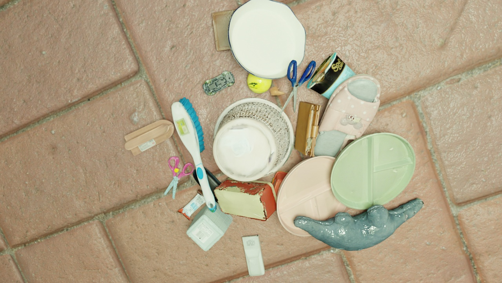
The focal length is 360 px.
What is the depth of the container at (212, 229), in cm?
101.3
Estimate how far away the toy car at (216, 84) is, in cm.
97.8
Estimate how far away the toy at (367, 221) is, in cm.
95.5
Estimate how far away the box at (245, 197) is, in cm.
95.8
